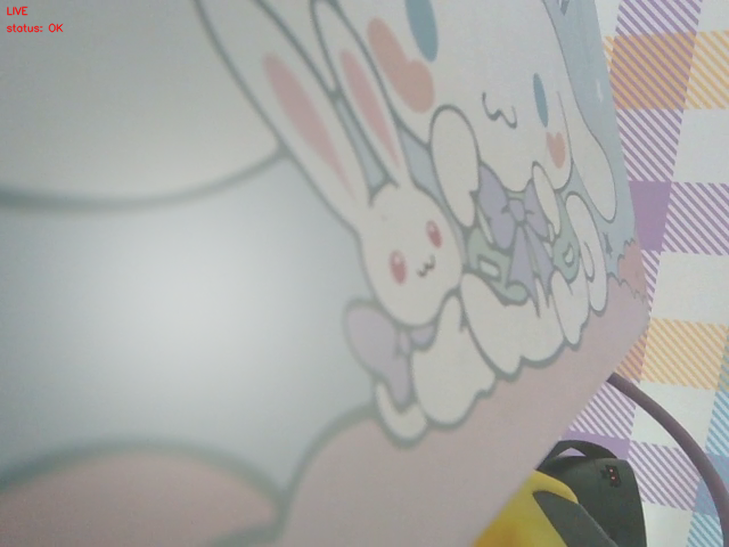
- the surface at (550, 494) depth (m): 0.062
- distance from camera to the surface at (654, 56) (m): 0.551
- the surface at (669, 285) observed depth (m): 0.579
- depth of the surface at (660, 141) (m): 0.561
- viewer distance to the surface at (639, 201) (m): 0.576
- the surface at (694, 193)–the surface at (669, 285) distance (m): 0.120
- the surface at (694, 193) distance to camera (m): 0.558
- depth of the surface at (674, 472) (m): 0.607
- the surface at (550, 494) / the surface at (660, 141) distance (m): 0.645
